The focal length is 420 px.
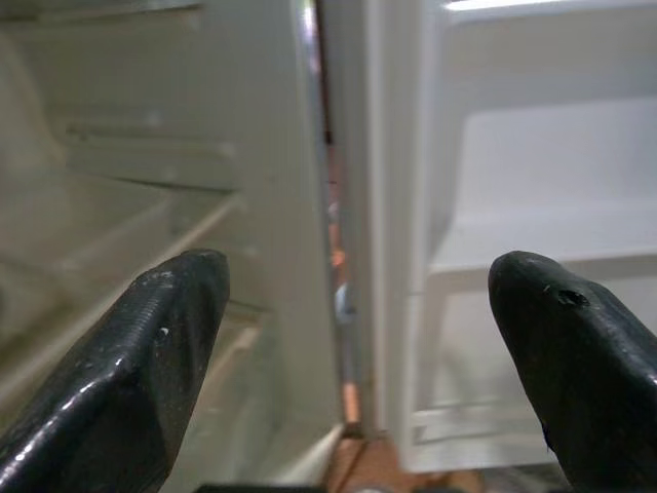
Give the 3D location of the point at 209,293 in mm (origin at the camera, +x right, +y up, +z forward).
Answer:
(-26, -10, 87)

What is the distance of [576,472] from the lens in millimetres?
69

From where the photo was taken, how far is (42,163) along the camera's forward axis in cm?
50.8

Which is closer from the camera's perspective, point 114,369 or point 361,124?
point 114,369

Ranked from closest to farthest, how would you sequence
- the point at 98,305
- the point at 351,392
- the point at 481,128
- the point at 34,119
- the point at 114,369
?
the point at 114,369, the point at 98,305, the point at 481,128, the point at 34,119, the point at 351,392

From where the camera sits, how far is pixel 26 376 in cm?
26.9

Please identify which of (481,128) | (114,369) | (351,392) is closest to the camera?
(114,369)

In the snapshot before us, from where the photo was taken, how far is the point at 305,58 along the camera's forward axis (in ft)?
1.15

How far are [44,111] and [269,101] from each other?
0.30 metres

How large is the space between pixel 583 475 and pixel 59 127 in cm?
58.8

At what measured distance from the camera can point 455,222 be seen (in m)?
0.42

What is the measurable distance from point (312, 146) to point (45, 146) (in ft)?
1.15

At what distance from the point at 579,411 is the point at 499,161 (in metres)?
0.36

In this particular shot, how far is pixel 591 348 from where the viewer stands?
0.06m

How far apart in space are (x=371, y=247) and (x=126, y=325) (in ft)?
1.22

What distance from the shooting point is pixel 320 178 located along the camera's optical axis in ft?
1.37

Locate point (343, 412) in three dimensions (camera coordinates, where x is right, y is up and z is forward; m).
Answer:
(0.018, -0.266, 0.663)

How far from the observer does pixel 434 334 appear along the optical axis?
53.8 cm

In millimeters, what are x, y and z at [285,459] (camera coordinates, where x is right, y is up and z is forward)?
(-70, -321, 623)

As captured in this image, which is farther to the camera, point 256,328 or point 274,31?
point 256,328

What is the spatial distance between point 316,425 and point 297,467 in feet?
0.24

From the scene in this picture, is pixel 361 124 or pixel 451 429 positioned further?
pixel 451 429

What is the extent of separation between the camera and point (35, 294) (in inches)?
11.85
